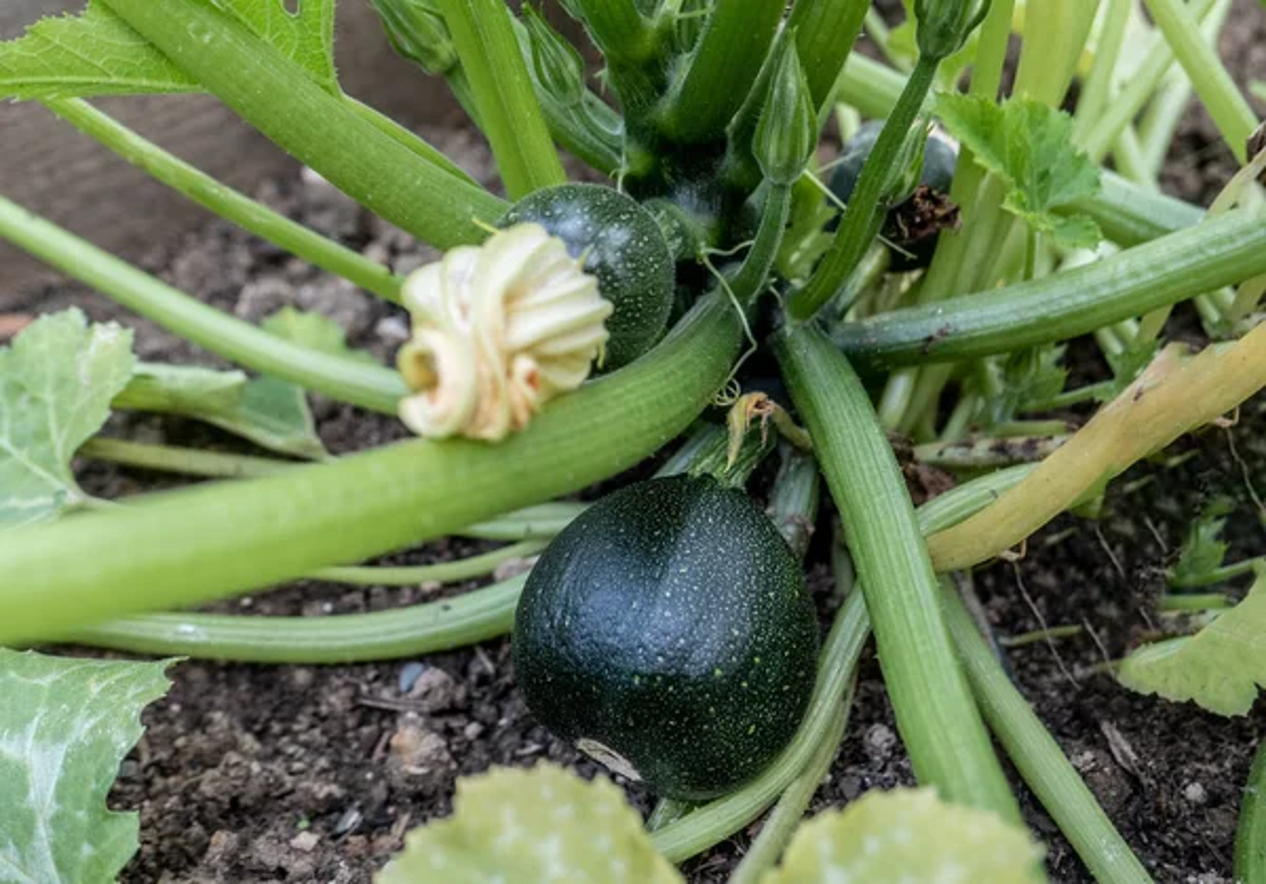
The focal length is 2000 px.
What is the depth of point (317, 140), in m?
0.64
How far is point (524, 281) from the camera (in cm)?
52.3
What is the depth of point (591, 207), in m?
0.61
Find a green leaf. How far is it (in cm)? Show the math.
Pixel: (245, 395)
Opposite edges: (114, 406), (374, 361)
Size in pixels = sqrt((374 - 114)^2 + (406 - 361)^2) = 264 px
True size: about 11.3 cm
Distance = focal length * true size / size in pixels = 2000 * 11.3 / 264 = 85.6 cm
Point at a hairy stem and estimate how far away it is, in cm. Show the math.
Pixel: (895, 574)
Opposite edges: (802, 325), (975, 806)
Size in pixels = sqrt((975 - 802)^2 + (806 - 325)^2) = 511 px
True size: about 15.1 cm
Distance = focal length * true size / size in pixels = 2000 * 15.1 / 511 = 59.1 cm
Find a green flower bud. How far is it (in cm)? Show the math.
Pixel: (785, 121)
Opposite edges: (781, 182), (792, 41)
Size in pixels = sqrt((792 - 781)^2 + (182 - 41)^2) = 141 px
True size: about 4.3 cm
Distance = focal length * true size / size in pixels = 2000 * 4.3 / 141 = 61.0 cm
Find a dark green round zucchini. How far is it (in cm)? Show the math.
Pixel: (667, 638)
Opposite edges: (621, 490), (718, 794)
Size in pixels = sqrt((718 - 621)^2 + (794 - 490)^2) = 319 px
True size: about 10.0 cm
Distance = focal length * true size / size in pixels = 2000 * 10.0 / 319 = 62.7 cm
